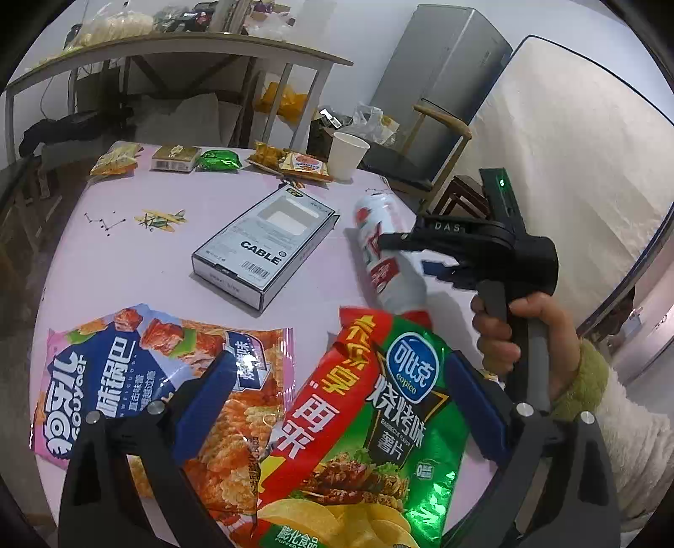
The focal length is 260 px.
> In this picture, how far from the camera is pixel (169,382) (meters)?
About 0.123 meters
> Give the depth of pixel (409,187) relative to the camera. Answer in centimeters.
About 89.8 centimeters
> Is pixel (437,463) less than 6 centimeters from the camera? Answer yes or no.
No
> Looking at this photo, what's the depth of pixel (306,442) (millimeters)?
About 134 millimeters
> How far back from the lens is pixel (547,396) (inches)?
About 5.4 inches
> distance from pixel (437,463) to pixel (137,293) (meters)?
About 0.283 meters
